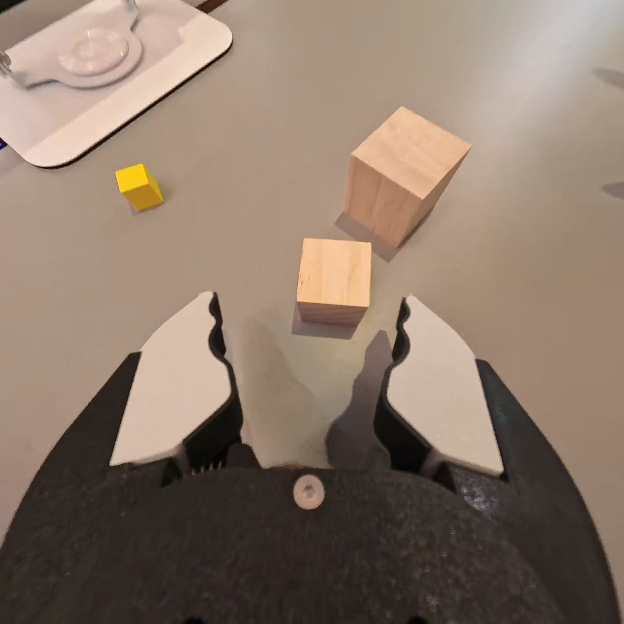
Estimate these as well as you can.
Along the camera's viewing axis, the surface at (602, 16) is 10.4 inches out.
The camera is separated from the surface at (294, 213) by 7.9 inches.
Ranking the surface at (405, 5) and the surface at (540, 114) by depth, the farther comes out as the surface at (405, 5).
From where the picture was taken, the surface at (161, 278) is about 7.3 inches away.
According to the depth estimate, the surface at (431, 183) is 5.7 inches from the camera.
